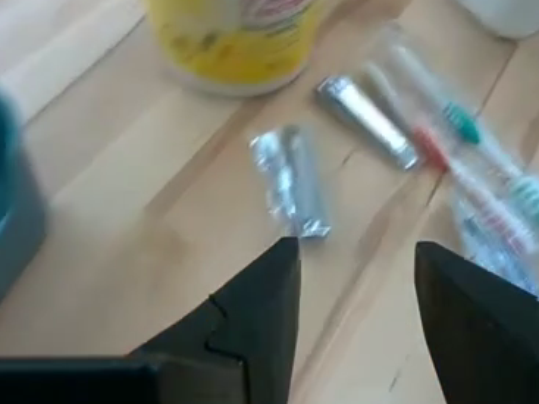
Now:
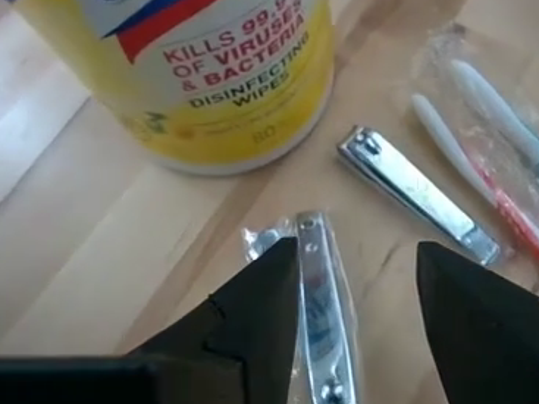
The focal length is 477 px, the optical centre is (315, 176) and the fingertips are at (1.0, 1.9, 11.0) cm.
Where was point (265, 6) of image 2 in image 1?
out of view
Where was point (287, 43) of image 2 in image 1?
[304, 2]
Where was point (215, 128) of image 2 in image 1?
[246, 51]
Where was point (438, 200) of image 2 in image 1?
[380, 126]
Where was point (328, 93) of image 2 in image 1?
[309, 54]
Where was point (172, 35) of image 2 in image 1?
out of view
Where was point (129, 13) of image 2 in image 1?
out of view
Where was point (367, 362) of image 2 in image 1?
[333, 214]
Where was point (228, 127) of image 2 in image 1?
[254, 52]
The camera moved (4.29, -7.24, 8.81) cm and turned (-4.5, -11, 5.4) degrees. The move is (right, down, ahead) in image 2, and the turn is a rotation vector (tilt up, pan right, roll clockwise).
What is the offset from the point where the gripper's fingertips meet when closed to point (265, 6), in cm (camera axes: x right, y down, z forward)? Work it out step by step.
Match in image 1: out of view, so can't triangulate
Depth by eye ≈ 14.2 cm
Right of the camera = (x − centre x) × depth / focal length = (265 − 315) × 14.2 / 477 = -1.5 cm
Down from the camera = (y − centre y) × depth / focal length = (6 − 176) × 14.2 / 477 = -5.1 cm
From the fingertips = (right, down, depth) − fingertips = (-1.5, -5.1, 14.2) − (1.0, 1.9, 11.0) = (-2.5, -7.0, 3.2) cm
Would closing now pinch that exact spot? no
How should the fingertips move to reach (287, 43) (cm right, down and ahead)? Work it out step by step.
Match in image 1: (304, 2)
Lens distortion: small
Without the rotation = (304, 2) rotated by (4.5, 11, -5.4) degrees = (378, -47)
Disparity in x = 378 − 287 = 91 px
Pixels from centre = 378 − 315 = 63 px
Depth = (focal length × move right − pixels from centre × move ahead) / disparity = (477 × 4.29 − 63 × 8.81) / 91 = (2046.33 − 555.03) / 91 = 1491.3 / 91 = 16.4 cm
Right of the camera = (x − centre x) × depth / focal length = (287 − 315) × 16.4 / 477 = -1.0 cm
Down from the camera = (y − centre y) × depth / focal length = (43 − 176) × 16.4 / 477 = -4.6 cm
From the fingertips = (right, down, depth) − fingertips = (-1.0, -4.6, 16.4) − (1.0, 1.9, 11.0) = (-2.0, -6.5, 5.4) cm
Would closing now pinch that exact spot? no
